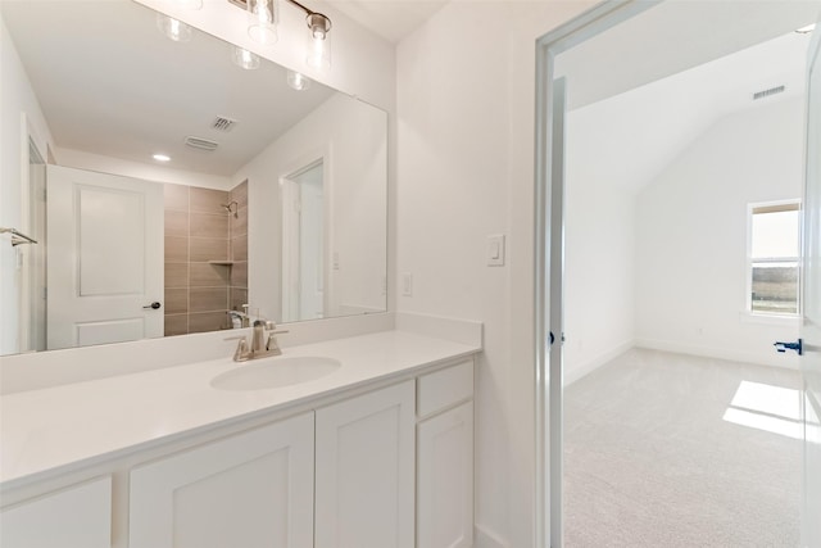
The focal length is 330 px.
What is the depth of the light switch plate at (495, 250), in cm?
133.1
